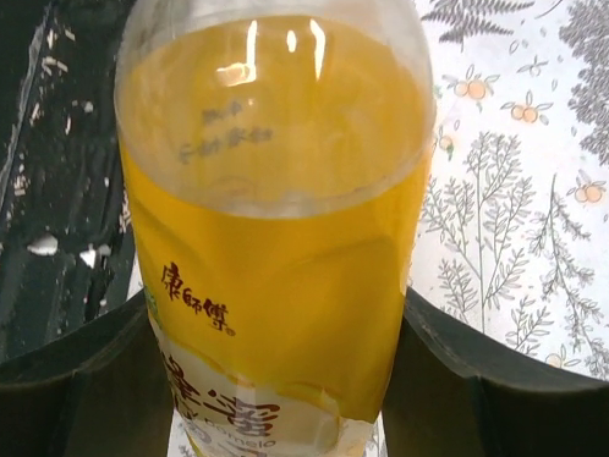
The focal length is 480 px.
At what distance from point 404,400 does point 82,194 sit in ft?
0.812

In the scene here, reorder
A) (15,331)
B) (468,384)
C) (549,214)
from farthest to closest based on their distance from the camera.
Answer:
(549,214), (15,331), (468,384)

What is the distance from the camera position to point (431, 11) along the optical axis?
0.318 metres

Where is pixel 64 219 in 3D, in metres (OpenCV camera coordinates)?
(-0.146, -0.005, 0.284)

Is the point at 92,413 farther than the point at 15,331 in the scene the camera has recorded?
No

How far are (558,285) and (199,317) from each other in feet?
0.872

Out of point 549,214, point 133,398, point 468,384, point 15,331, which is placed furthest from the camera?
point 549,214

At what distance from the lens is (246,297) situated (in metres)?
0.070

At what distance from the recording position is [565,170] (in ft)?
0.980

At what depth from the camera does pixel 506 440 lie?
5.9 centimetres

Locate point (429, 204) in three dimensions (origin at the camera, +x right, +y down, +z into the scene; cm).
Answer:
(7.5, -1.4, 29.1)

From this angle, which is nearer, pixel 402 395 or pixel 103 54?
pixel 402 395

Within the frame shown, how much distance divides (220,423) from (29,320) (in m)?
0.223

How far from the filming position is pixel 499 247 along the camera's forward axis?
28.7 centimetres

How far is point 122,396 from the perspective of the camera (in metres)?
0.084

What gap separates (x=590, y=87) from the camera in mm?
311

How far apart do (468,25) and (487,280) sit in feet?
0.551

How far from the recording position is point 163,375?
0.365ft

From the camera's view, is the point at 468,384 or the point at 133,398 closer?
the point at 468,384

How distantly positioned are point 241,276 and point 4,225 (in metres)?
0.273

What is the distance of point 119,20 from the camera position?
1.029 feet

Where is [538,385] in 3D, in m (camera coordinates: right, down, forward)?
(0.032, 0.021, 0.067)

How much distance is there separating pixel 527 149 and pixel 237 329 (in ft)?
0.911
